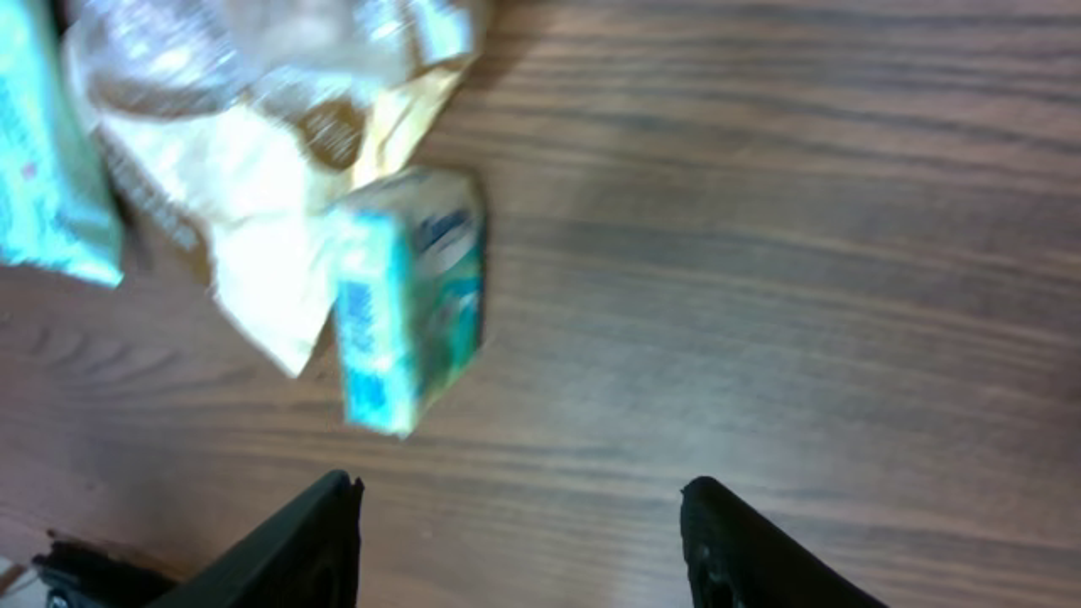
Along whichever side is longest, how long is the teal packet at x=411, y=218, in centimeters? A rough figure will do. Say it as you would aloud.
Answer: eight centimetres
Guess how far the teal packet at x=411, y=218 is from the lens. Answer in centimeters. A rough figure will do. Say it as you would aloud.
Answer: fifteen centimetres
